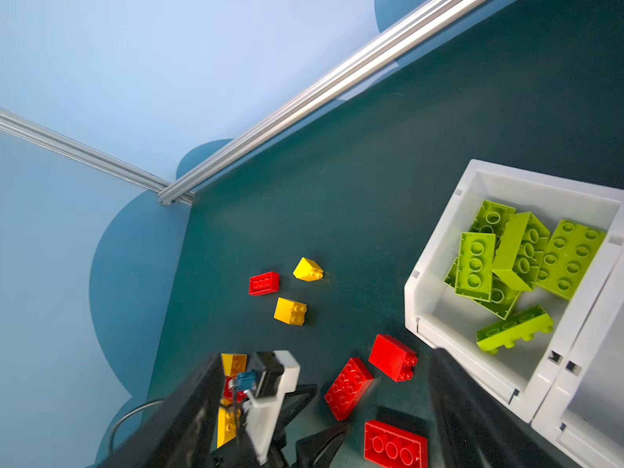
From the camera's point of view, which way should the gripper move to get away from the lime green brick seen at column 575, row 242, right or left? -> Left
If the lime green brick seen at column 575, row 242 and the small sloped yellow brick seen at column 307, row 272 swapped places, would the lime green brick seen at column 575, row 242 end up farther left in the picture? -> Yes
Would the camera flash's light be stronger by the time it reached the square yellow brick seen at column 288, row 311 than at the lime green brick seen at column 575, row 242? -> No
If a portrait-mode effect kept the foreground crisp and blurred the background, which of the lime green brick seen at column 575, row 242 or the square yellow brick seen at column 288, row 311 would end up sharper? -> The lime green brick
